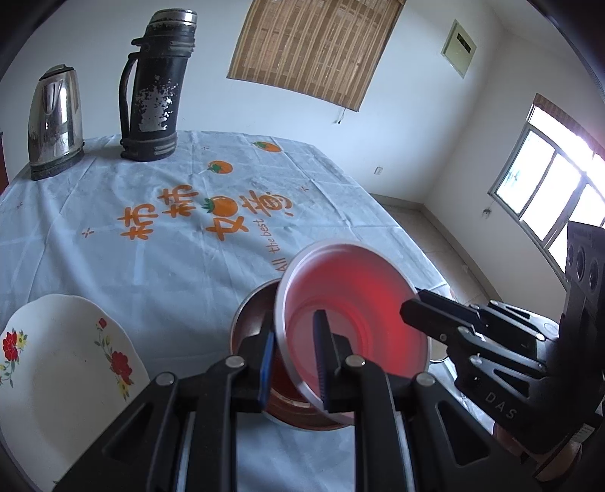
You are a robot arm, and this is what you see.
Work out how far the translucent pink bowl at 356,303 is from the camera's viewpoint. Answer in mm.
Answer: 174
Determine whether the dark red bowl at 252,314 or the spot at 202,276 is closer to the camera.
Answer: dark red bowl at 252,314
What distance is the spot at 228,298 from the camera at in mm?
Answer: 232
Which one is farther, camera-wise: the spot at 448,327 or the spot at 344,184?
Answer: spot at 344,184
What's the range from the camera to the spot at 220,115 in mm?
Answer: 1409
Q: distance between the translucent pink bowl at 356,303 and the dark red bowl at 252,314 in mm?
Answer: 80
